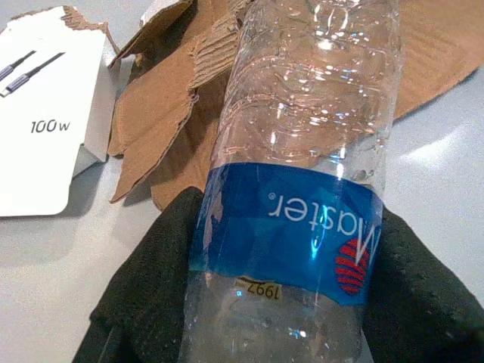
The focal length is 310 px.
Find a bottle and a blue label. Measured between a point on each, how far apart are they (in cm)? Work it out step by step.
Bottle: pixel (284, 249), depth ≈ 6.5 cm
Blue label: pixel (277, 223), depth ≈ 6.6 cm
Gap in the image plane ≈ 0.5 cm
Depth gap = 6.6 − 6.5 = 0.1 cm
Distance = √(gap in the image plane² + depth gap²) = √(0.5² + 0.1²) = 0.5 cm
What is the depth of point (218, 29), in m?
0.135
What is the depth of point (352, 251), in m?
0.067
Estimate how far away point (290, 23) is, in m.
0.091
